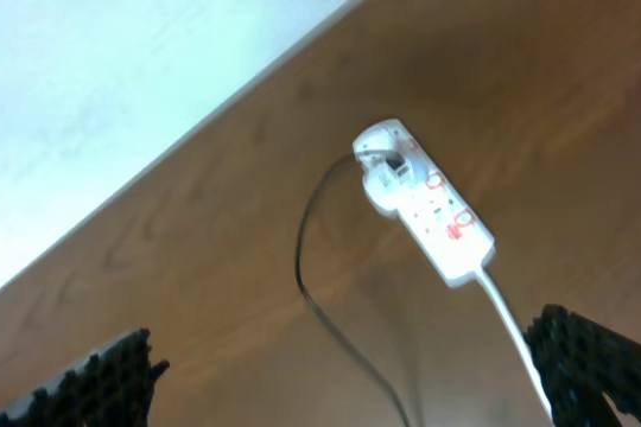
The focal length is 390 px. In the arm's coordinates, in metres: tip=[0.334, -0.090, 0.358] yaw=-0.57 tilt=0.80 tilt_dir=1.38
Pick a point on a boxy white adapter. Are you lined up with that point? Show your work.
Boxy white adapter: pixel (411, 193)
Going straight down, the gripper lands at: (446, 336)
Gap right in the image ≈ -0.024 m
Gap up in the image ≈ 0.157 m
Image right, in the arm's axes = (cos(yaw), sin(yaw)) = (cos(-0.57), sin(-0.57)) = (0.842, -0.540)
Image up, in the arm's axes = (-sin(yaw), cos(yaw)) = (0.540, 0.842)
Move = gap right × image right + gap up × image up = -0.024 × (0.842, -0.540) + 0.157 × (0.540, 0.842) = (0.065, 0.145) m
New position = tip + move = (0.334, -0.090) + (0.065, 0.145) = (0.399, 0.055) m
Distance to move = √(0.065² + 0.145²) = 0.159 m
Lined up (within 0.02 m)? 0.159 ≥ 0.02, so no
